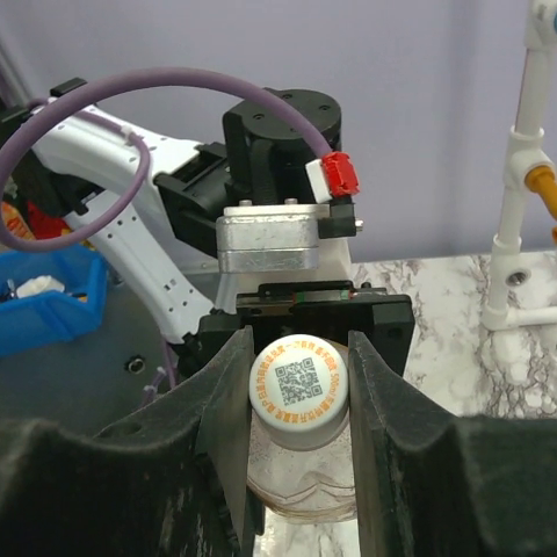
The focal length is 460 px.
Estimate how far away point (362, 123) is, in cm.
68.6
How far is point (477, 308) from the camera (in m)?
0.73
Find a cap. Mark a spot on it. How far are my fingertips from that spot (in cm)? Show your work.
Where the fingertips would meet: at (305, 341), depth ~ 14.9 cm
Cap: at (298, 389), depth ~ 12.1 cm
Forward = object depth - fingertip depth = 12.1 - 14.9 = -2.8 cm
Right of the fingertips ~ -0.1 cm
Down from the fingertips ~ 0.9 cm
Total distance = sqrt(forward**2 + right**2 + down**2) = sqrt((-2.8)**2 + (-0.1)**2 + 0.9**2) = 2.9 cm
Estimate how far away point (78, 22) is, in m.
0.59
